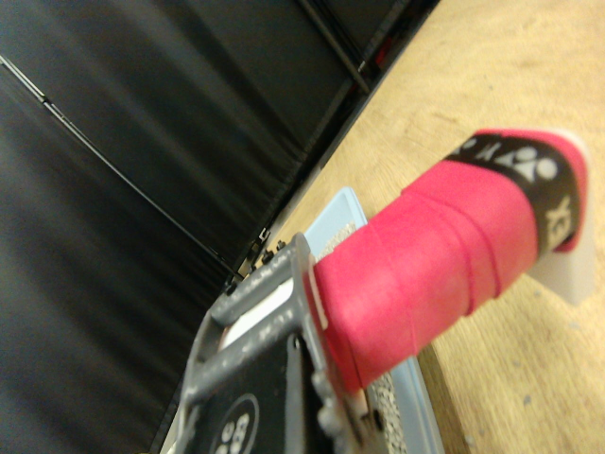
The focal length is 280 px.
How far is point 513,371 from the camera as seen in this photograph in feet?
0.386

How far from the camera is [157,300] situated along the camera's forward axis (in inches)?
25.24

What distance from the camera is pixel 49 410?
50.6cm

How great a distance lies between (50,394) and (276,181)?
602 mm

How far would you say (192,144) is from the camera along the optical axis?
0.653m

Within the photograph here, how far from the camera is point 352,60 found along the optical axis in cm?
62.2

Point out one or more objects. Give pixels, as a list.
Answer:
- pink-wrapped handle (426, 255)

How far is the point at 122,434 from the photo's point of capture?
0.549m

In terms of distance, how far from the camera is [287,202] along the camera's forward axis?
0.725 metres

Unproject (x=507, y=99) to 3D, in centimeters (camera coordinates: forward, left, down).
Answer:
(22.0, -16.7, -7.7)

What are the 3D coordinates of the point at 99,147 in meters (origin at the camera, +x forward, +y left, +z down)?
(0.617, 0.407, -0.115)

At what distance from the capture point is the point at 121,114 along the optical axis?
612 mm

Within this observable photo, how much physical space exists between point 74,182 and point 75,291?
224mm

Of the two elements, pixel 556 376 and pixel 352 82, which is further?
pixel 352 82

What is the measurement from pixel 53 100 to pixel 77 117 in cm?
5.1

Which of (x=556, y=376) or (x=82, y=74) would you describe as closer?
(x=556, y=376)

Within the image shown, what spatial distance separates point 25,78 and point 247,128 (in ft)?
1.447
